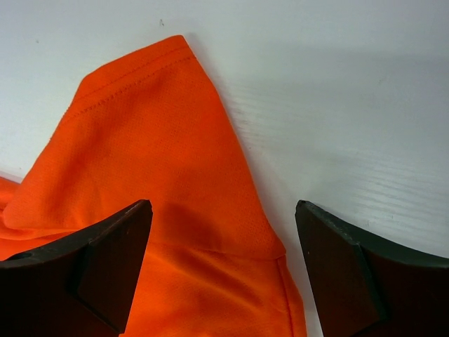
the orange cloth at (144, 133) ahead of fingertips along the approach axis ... 4.3 cm.
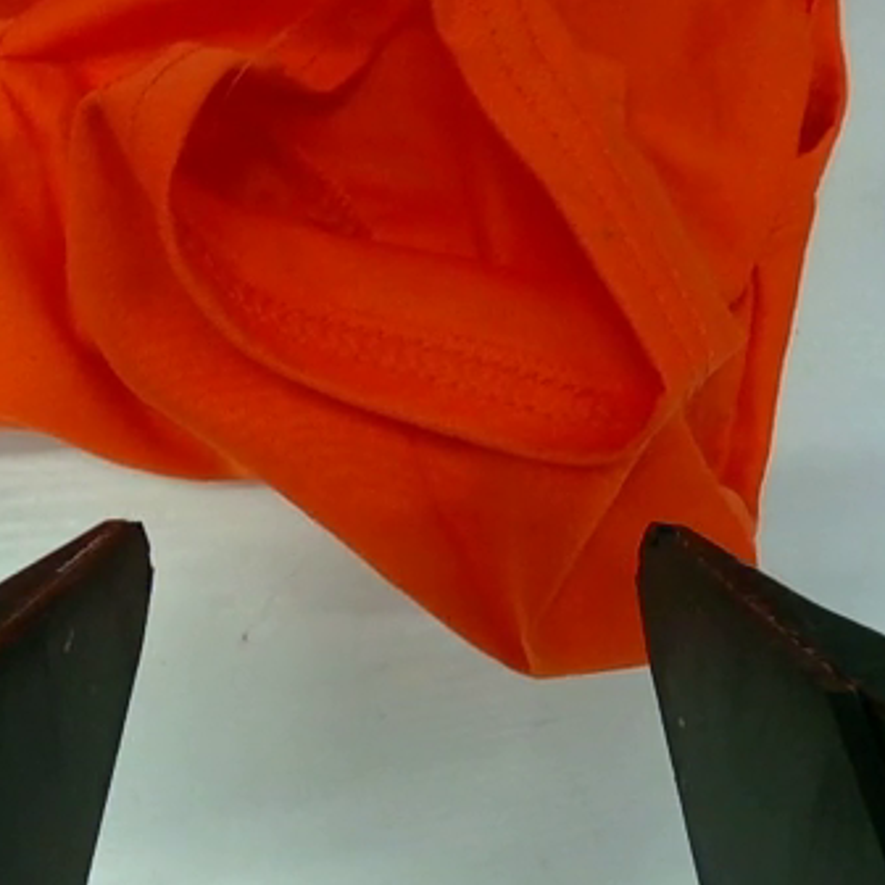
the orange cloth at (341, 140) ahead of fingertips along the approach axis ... 8.0 cm.
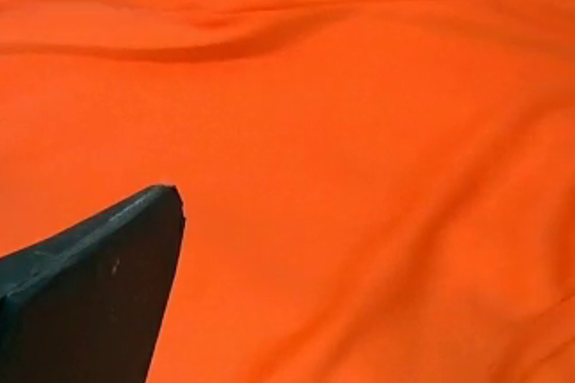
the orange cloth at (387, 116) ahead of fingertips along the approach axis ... 10.5 cm.
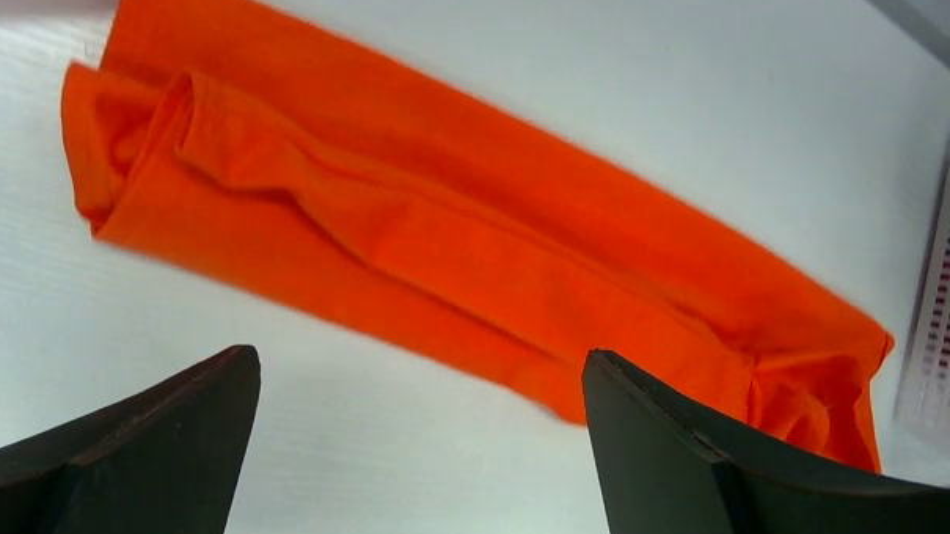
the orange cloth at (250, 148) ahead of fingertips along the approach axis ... 10.3 cm.
